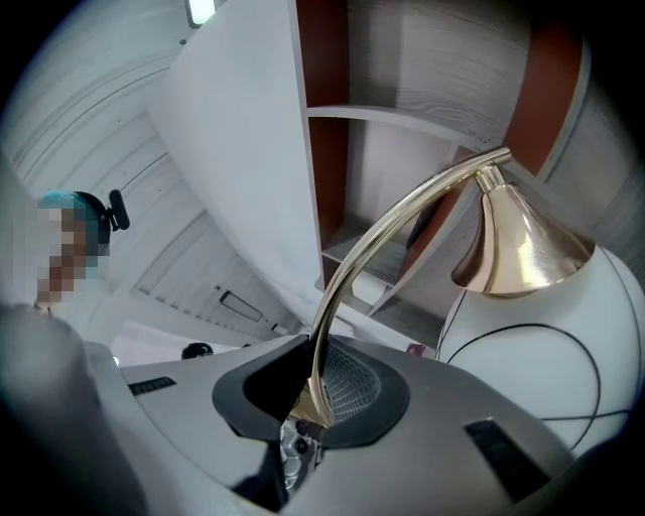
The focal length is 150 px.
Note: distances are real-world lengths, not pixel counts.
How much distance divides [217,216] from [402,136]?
63.76 inches

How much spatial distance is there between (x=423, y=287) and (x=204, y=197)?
169.1 centimetres

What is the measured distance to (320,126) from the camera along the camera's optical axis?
0.628 feet

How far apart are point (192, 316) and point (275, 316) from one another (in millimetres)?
2462

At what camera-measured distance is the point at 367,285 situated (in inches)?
18.90

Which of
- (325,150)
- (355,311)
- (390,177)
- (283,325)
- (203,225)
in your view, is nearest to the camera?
(325,150)

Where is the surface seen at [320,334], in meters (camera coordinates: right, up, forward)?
(-0.001, -0.048, 0.090)

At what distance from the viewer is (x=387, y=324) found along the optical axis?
58.6cm

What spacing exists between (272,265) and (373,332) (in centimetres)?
111.9

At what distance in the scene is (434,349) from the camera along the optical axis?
49.9cm

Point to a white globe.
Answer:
(525, 353)

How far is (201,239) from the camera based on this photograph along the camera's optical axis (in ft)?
5.07

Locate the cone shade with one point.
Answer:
(519, 246)

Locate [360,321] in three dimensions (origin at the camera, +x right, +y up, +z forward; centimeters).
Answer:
(32.7, -55.4, 122.7)

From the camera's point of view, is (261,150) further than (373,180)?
Yes

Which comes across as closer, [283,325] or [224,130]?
[224,130]

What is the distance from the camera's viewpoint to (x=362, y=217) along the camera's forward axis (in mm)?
421

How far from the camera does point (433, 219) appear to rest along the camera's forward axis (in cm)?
23.0

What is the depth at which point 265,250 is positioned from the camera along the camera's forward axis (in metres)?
1.19
